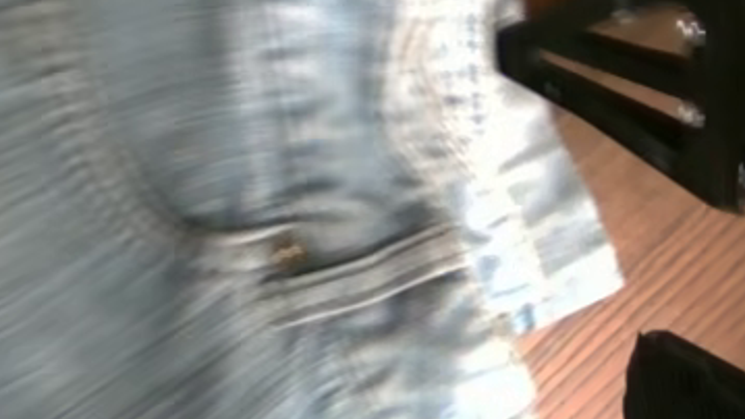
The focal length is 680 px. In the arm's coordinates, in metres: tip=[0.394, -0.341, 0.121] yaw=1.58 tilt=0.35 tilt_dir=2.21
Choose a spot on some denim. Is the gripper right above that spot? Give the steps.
Denim: pixel (79, 94)
Where the gripper would land: (193, 128)
Offset right in the picture ≈ -0.033 m
Offset up in the picture ≈ 0.013 m
Picture right, in the arm's axes = (cos(yaw), sin(yaw)) = (cos(1.58), sin(1.58)) = (-0.009, 1.000)
Picture up, in the arm's axes = (-sin(yaw), cos(yaw)) = (-1.000, -0.009)
Move = offset right × picture right + offset up × picture up = -0.033 × (-0.009, 1.000) + 0.013 × (-1.000, -0.009) = (-0.013, -0.033) m
Target = tip + move = (0.394, -0.341) + (-0.013, -0.033) = (0.381, -0.374) m
Length of the move = √((-0.013)² + (-0.033)²) = 0.035 m
Lined up (within 0.02 m)? 0.035 ≥ 0.02, so no
